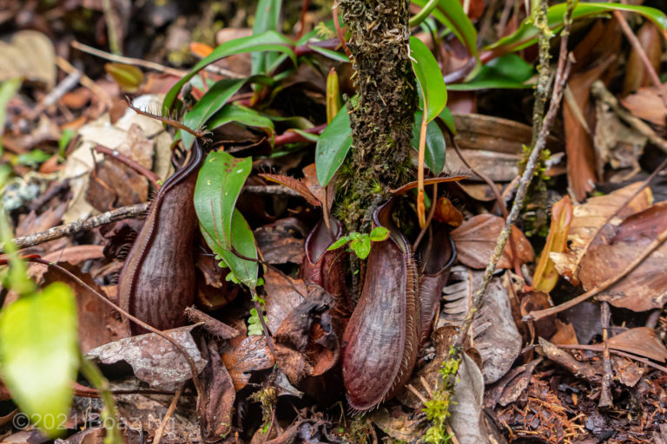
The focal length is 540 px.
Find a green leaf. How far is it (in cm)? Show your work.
Location: (230, 50)
Edges: (164, 97), (280, 35)
Size in the image = sqrt((280 - 164)^2 + (97 - 35)^2) = 132 px
Actual size: about 8.9 cm
Distance from the camera = focal length * actual size / size in the image = 540 * 8.9 / 132 = 36.4 cm
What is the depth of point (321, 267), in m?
0.309
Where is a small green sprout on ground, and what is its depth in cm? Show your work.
Location: (361, 241)
Edges: (326, 249), (388, 234)
Size in the image = sqrt((388 - 326)^2 + (249 - 234)^2) = 64 px
Actual size: about 3.3 cm
Distance from the camera = focal length * actual size / size in the image = 540 * 3.3 / 64 = 27.8 cm
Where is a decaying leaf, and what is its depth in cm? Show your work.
Location: (155, 356)
Edges: (88, 352), (206, 362)
Size in the image = sqrt((206 - 88)^2 + (362 - 352)^2) = 118 px
Actual size: about 6.5 cm
Distance from the camera = focal length * actual size / size in the image = 540 * 6.5 / 118 = 29.7 cm
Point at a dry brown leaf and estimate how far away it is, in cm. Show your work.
Location: (580, 132)
Edges: (578, 199), (585, 71)
Size in the image = sqrt((585 - 578)^2 + (199 - 71)^2) = 128 px
Actual size: about 9.7 cm
Distance from the camera = focal length * actual size / size in the image = 540 * 9.7 / 128 = 40.9 cm
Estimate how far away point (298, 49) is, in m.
0.375
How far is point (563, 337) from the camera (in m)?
0.312
